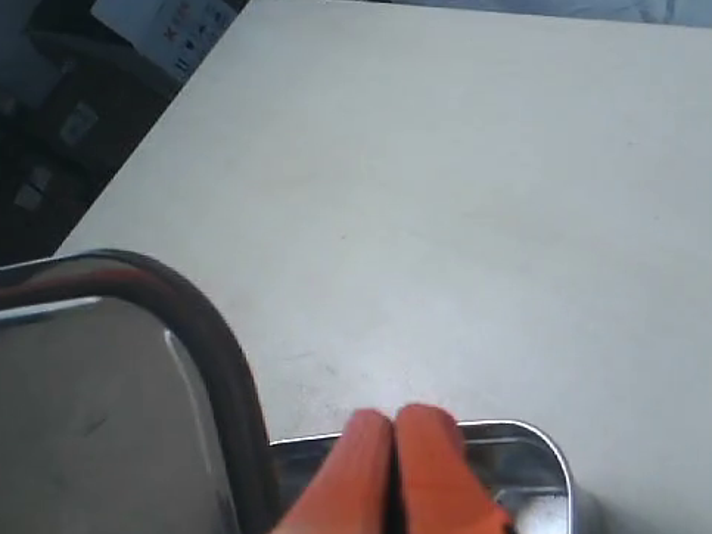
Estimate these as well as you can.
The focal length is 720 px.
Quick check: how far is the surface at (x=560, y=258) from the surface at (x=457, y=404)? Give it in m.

0.109 m

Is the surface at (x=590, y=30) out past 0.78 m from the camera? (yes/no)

No

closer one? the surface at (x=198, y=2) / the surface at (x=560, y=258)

The surface at (x=560, y=258)

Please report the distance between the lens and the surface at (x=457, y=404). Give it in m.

0.432 m

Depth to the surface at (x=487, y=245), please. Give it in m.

0.482 m

